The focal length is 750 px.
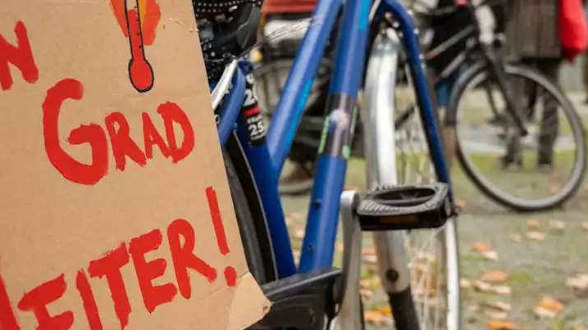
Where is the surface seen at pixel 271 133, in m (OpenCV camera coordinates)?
(-0.05, -0.06, 1.50)

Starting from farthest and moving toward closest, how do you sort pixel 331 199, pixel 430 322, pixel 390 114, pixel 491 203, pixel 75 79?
pixel 491 203
pixel 430 322
pixel 390 114
pixel 331 199
pixel 75 79

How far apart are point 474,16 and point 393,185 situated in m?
3.25

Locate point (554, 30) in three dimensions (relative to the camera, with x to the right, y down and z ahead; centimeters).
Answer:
(173, -89, 502)

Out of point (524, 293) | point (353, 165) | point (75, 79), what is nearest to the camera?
point (75, 79)

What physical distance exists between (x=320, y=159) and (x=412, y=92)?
750 mm

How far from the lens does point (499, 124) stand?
16.8 feet

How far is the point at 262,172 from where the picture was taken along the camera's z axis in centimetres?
135

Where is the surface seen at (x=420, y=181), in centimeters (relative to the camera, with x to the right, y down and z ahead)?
(39, 5, 233)

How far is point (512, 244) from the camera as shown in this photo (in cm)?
380

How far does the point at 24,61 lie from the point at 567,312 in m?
2.62

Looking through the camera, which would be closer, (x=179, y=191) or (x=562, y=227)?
(x=179, y=191)

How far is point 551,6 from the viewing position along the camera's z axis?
501 cm

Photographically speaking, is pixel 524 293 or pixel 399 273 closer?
pixel 399 273

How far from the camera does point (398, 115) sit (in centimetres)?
235

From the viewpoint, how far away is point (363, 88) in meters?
2.03

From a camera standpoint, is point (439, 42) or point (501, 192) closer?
point (501, 192)

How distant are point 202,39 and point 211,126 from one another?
0.31m

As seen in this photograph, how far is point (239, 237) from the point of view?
1039 mm

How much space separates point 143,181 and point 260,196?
1.62 ft

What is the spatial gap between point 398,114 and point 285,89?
2.86 feet

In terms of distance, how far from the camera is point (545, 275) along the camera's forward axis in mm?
3332

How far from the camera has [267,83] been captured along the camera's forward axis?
455 centimetres
